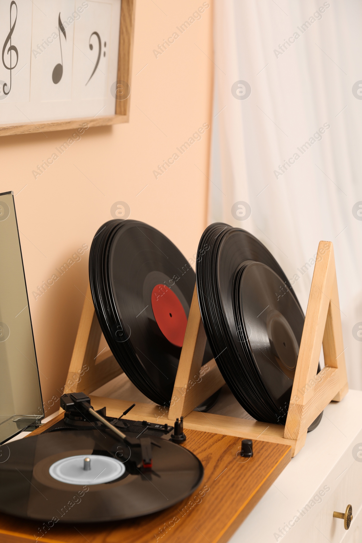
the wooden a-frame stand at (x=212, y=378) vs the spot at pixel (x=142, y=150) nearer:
the wooden a-frame stand at (x=212, y=378)
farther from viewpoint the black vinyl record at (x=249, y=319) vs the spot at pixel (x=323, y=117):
the spot at pixel (x=323, y=117)
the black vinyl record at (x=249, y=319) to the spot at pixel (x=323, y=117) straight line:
0.7 metres
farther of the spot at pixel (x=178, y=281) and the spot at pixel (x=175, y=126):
the spot at pixel (x=175, y=126)
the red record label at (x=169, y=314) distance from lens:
1.3 metres
